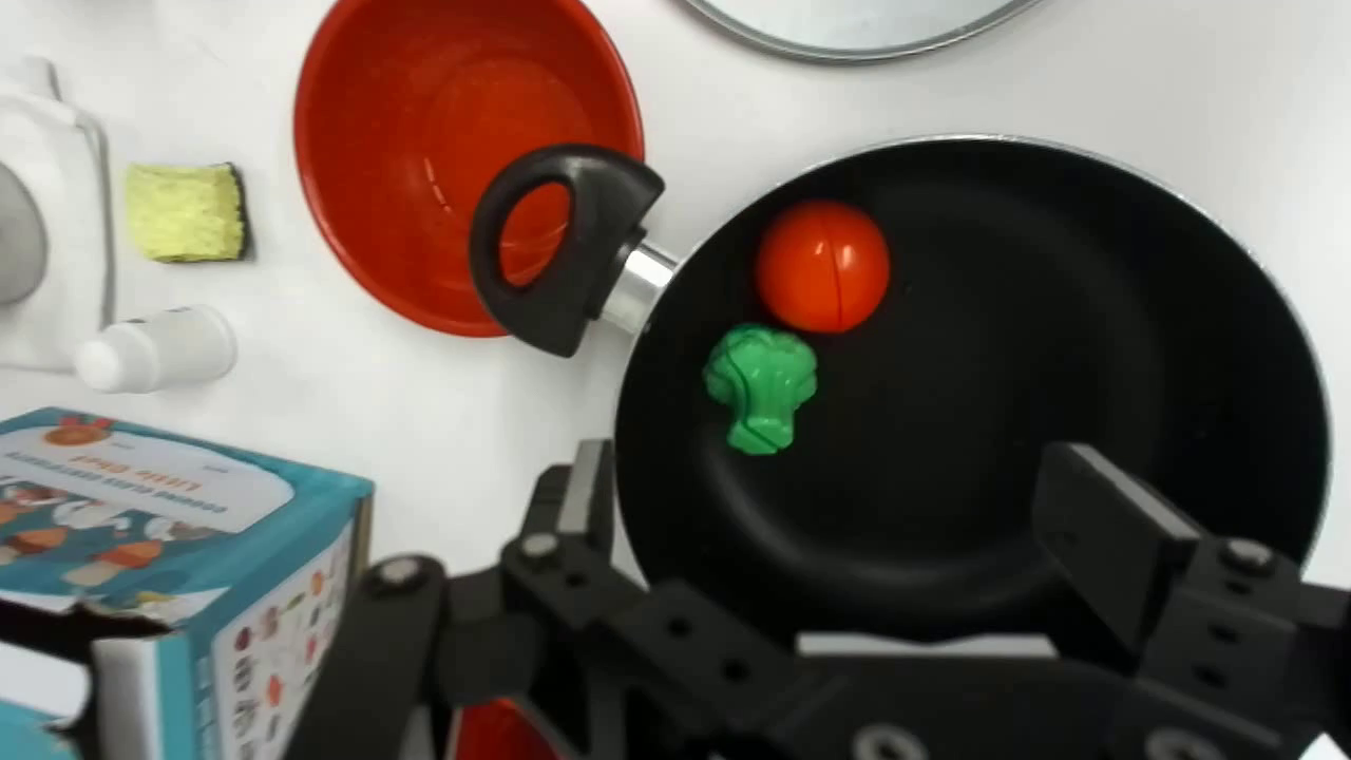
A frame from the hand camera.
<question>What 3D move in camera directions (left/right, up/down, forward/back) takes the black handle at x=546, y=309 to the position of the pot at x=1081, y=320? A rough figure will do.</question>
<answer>right 22 centimetres / down 0 centimetres / forward 3 centimetres</answer>
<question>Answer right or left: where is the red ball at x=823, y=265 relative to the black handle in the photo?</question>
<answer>right</answer>
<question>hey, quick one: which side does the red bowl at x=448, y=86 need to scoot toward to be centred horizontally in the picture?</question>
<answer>right</answer>
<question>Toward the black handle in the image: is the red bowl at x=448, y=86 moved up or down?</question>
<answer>down</answer>
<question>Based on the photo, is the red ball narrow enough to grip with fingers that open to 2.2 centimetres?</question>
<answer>no</answer>
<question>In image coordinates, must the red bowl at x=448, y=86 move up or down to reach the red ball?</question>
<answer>down</answer>
